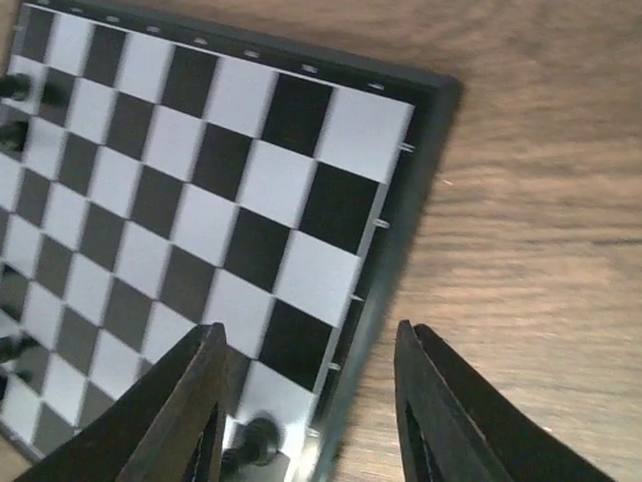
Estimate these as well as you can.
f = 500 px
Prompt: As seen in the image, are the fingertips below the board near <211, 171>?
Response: Yes.

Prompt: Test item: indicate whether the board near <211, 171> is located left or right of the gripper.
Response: It's left for the board near <211, 171>.

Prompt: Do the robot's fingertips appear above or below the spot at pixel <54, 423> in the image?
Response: The robot's fingertips appear above the spot at pixel <54, 423> in the image.

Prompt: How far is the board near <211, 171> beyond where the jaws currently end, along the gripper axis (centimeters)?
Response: That'd be 14.5 centimeters.

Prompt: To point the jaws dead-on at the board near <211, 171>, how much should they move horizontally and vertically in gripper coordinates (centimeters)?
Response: The gripper should go 4.7 centimeters to the left and 2.8 centimeters down.

